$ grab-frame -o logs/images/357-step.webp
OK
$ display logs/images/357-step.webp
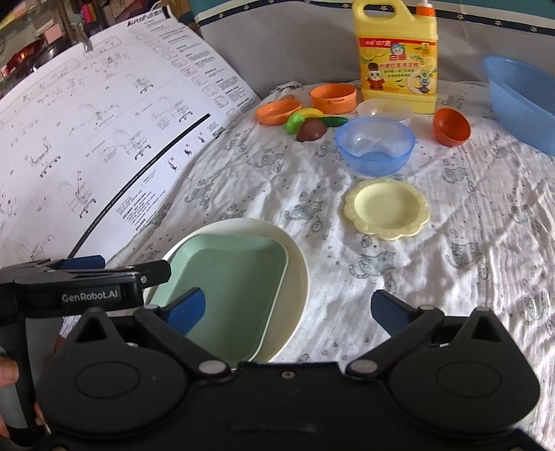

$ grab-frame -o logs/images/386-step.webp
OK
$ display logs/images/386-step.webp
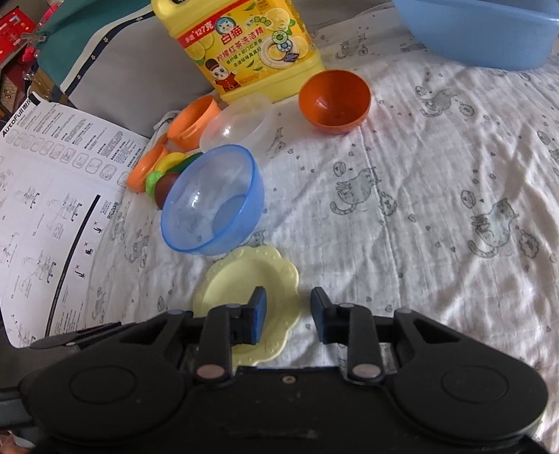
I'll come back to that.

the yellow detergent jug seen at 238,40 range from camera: 25.3 centimetres.
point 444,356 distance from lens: 5.3 centimetres.
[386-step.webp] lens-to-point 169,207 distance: 24.1 centimetres.
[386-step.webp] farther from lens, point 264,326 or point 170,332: Point 264,326.
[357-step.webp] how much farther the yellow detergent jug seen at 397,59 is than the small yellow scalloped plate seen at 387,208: 6.7 centimetres.
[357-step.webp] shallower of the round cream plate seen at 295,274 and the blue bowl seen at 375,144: The round cream plate.
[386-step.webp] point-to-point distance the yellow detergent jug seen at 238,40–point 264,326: 29.9 centimetres.
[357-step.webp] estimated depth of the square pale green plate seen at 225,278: 26.2 centimetres.
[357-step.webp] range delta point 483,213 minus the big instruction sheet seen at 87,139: -11.8 centimetres.
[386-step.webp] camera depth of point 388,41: 27.5 centimetres.
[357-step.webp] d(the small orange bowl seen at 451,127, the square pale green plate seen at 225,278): 39.6 centimetres.
